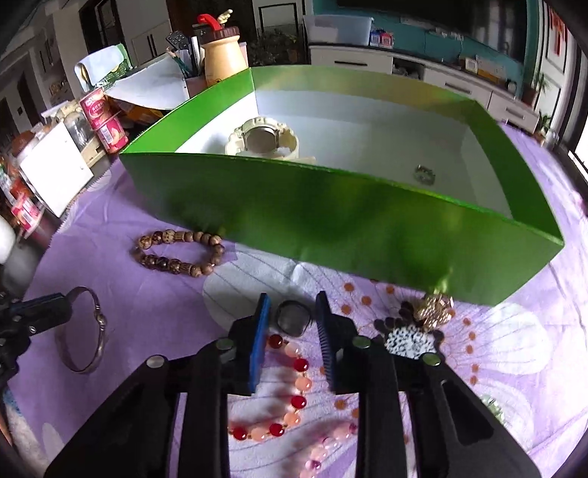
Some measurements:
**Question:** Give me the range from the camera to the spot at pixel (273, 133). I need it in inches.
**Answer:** 7.6

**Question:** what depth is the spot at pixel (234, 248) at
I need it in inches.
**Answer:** 6.1

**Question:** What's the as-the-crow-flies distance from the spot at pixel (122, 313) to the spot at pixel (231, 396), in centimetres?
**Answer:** 10.0

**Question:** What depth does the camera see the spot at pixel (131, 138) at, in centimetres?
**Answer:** 32.3

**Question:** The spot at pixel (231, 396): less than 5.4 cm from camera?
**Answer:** no

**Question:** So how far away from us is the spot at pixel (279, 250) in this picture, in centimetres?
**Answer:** 14.4

